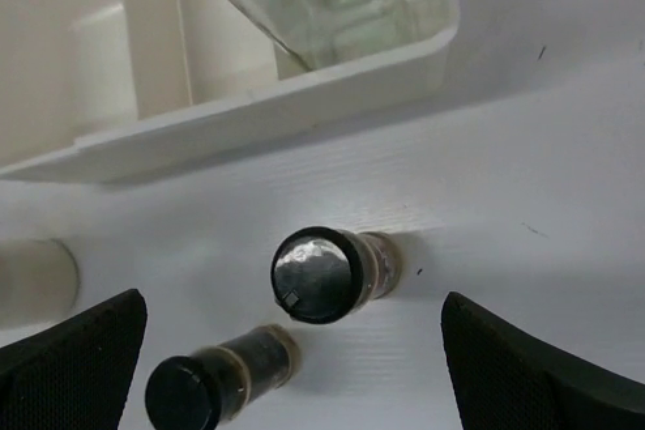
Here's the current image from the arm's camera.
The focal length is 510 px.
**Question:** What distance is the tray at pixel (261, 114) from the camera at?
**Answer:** 26.3 cm

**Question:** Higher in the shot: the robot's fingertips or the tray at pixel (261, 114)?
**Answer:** the tray at pixel (261, 114)

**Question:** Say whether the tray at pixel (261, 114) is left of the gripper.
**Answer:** yep

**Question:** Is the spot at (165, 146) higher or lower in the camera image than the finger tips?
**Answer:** higher

